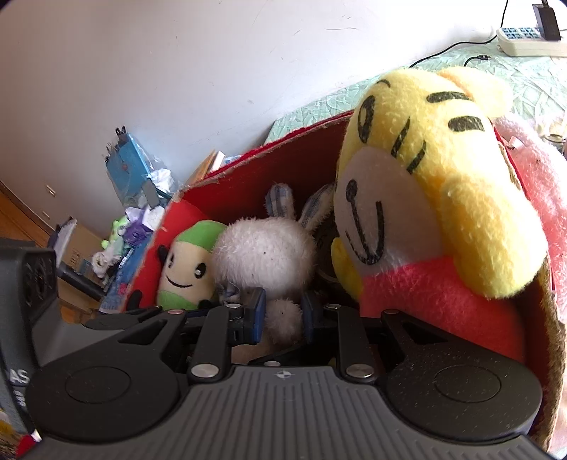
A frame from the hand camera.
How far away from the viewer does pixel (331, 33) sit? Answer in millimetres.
419mm

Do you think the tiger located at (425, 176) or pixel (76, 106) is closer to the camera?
the tiger located at (425, 176)

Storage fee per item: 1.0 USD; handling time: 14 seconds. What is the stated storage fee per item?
The storage fee is 1.0 USD per item.

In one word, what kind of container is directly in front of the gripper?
Box

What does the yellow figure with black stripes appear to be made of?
Soft plush fabric

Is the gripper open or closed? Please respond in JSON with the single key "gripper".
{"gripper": "open"}

